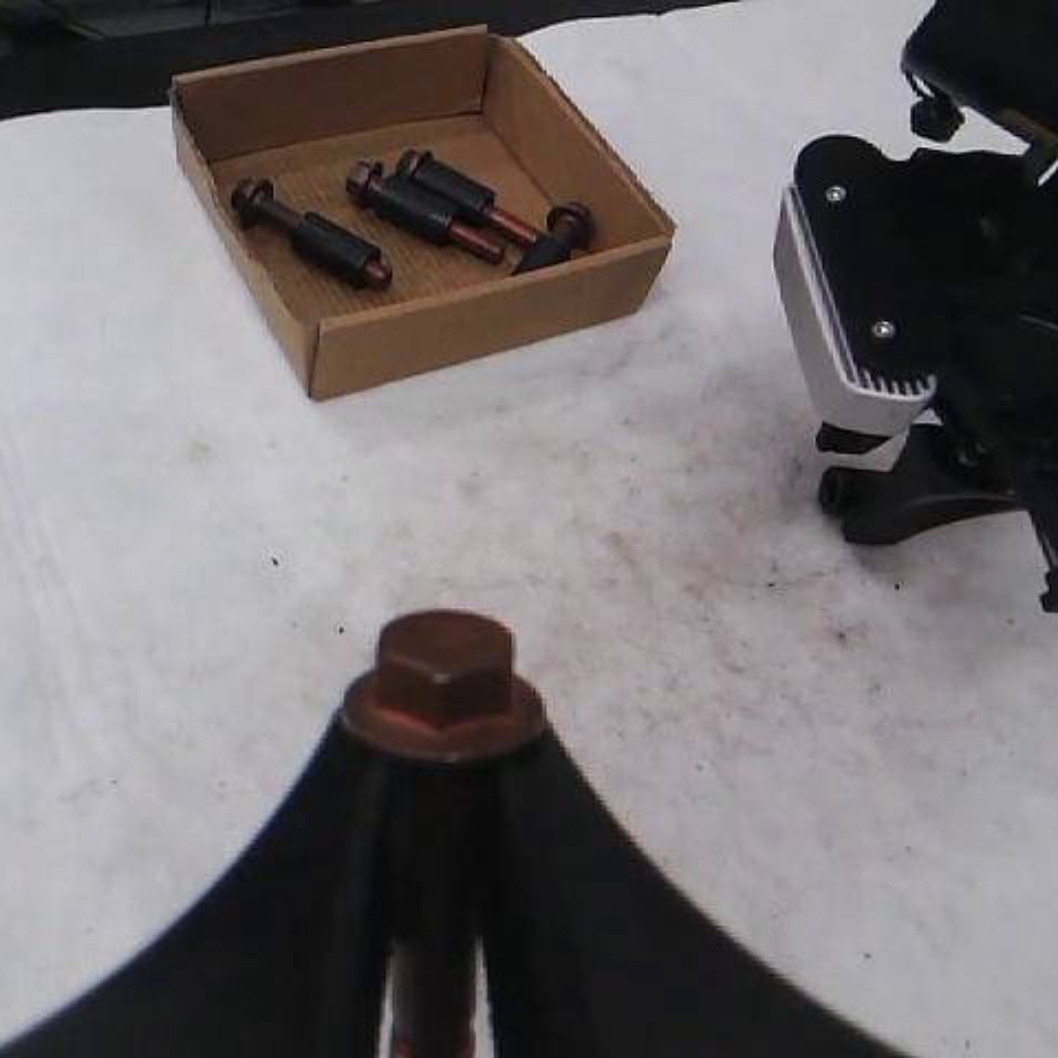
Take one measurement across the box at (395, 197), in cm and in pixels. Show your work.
Real size ≈ 16.6 cm
Edges: (226, 244), (604, 140)
Size in pixels = √((604 − 226)² + (244 − 140)²) = 392 px
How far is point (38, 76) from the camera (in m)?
0.498
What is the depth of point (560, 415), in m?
0.416
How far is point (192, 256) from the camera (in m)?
0.440
